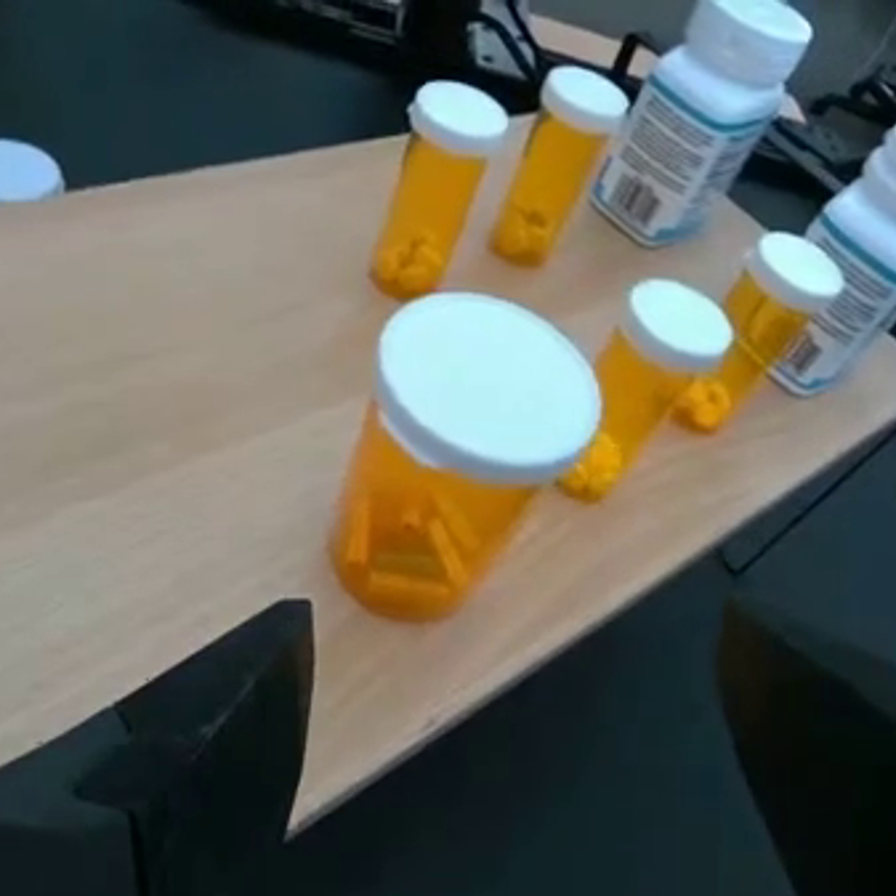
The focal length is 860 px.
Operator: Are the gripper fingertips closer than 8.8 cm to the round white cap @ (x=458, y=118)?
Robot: No
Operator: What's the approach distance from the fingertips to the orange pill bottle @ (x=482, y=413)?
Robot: 5.6 cm
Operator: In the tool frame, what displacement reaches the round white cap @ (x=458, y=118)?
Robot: Left: 0.3 cm; up: 6.6 cm; forward: 15.5 cm
